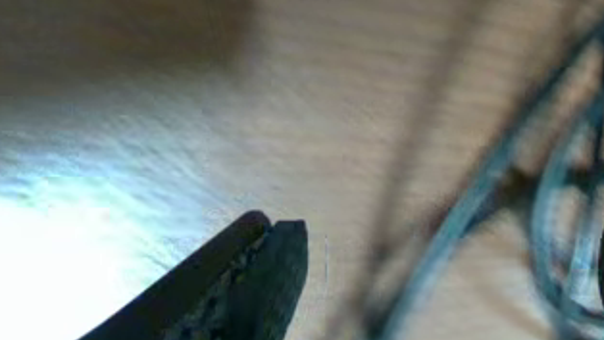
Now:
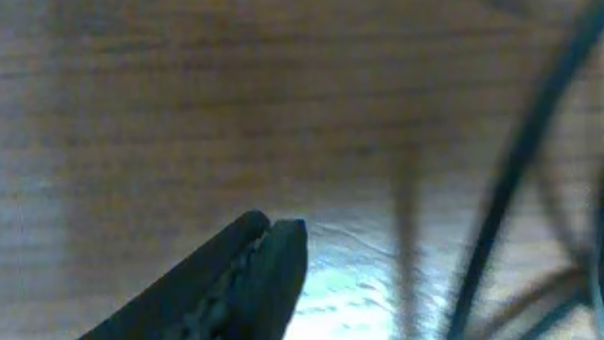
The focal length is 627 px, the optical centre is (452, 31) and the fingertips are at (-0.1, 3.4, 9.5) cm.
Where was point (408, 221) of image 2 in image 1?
[413, 117]
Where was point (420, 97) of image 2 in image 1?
[448, 23]
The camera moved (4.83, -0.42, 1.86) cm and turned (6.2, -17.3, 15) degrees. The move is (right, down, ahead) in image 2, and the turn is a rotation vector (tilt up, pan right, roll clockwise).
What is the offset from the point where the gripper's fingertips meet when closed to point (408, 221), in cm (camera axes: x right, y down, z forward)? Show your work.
Same point in image 1: (413, 117)
Lens distortion: small
Without the rotation = (413, 117) rotated by (-6.2, 17.3, -15) degrees = (639, 173)
Disparity in x = 639 - 408 = 231 px
Pixels from centre = 639 - 452 = 187 px
Depth = (focal length * move right - pixels from centre * move ahead) / disparity = (627 * 4.83 - 187 * 1.86) / 231 = (3028.41 - 347.82) / 231 = 2680.59 / 231 = 11.6 cm
Right of the camera = (x - centre x) * depth / focal length = (408 - 452) * 11.6 / 627 = -0.8 cm
Down from the camera = (y - centre y) * depth / focal length = (221 - 31) * 11.6 / 627 = 3.5 cm
Offset = (right, down, depth) - fingertips = (-0.8, 3.5, 11.6) - (-0.1, 3.4, 9.5) = (-0.7, 0.1, 2.1) cm
Between the fingers? no
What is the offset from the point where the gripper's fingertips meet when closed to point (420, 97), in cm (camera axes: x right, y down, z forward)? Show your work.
Same point in image 1: (448, 23)
Lens distortion: small
Without the rotation = (448, 23) rotated by (-6.2, 17.3, -15) degrees = (648, 68)
Disparity in x = 648 - 420 = 228 px
Pixels from centre = 648 - 452 = 196 px
Depth = (focal length * move right - pixels from centre * move ahead) / disparity = (627 * 4.83 - 196 * 1.86) / 228 = (3028.41 - 364.56) / 228 = 2663.85 / 228 = 11.7 cm
Right of the camera = (x - centre x) * depth / focal length = (420 - 452) * 11.7 / 627 = -0.6 cm
Down from the camera = (y - centre y) * depth / focal length = (97 - 31) * 11.7 / 627 = 1.2 cm
Offset = (right, down, depth) - fingertips = (-0.6, 1.2, 11.7) - (-0.1, 3.4, 9.5) = (-0.5, -2.2, 2.2) cm
Between the fingers? no
